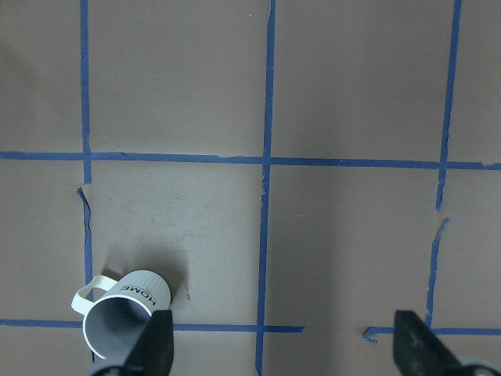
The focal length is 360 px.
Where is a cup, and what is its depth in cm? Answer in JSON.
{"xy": [115, 319], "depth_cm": 47.2}
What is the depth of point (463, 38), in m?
0.474
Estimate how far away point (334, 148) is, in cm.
48.9
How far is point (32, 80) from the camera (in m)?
0.472
